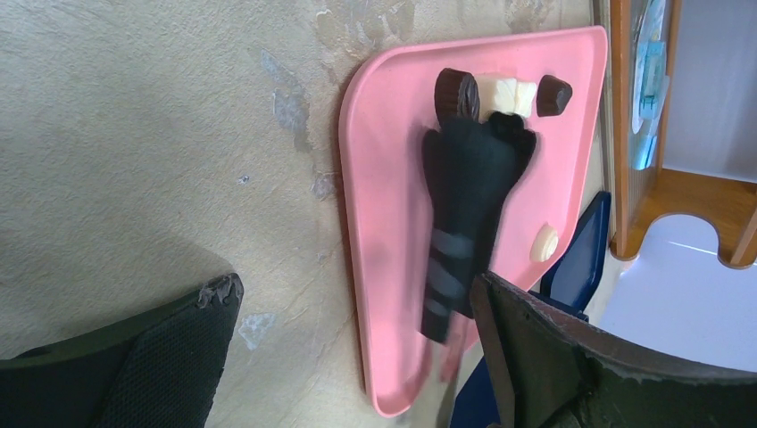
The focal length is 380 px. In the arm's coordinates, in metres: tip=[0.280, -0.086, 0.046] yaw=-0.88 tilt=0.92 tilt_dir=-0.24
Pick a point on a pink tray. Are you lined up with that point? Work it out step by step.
Pink tray: at (387, 106)
Where the gripper would land if it went straight down: (305, 253)
Error right in the image ≈ 0.047 m
Error up in the image ≈ 0.062 m
Image right, in the arm's axes = (cos(yaw), sin(yaw)) = (cos(-0.88), sin(-0.88)) = (0.637, -0.771)
Image up, in the arm's axes = (-sin(yaw), cos(yaw)) = (0.771, 0.637)
Move = error right · image right + error up · image up = 0.047 · (0.637, -0.771) + 0.062 · (0.771, 0.637) = (0.078, 0.003) m
Target = tip + move = (0.280, -0.086) + (0.078, 0.003) = (0.358, -0.083) m
Length of the move = √(0.078² + 0.003²) = 0.078 m
Lined up (within 0.02 m)? 0.078 ≥ 0.02, so no
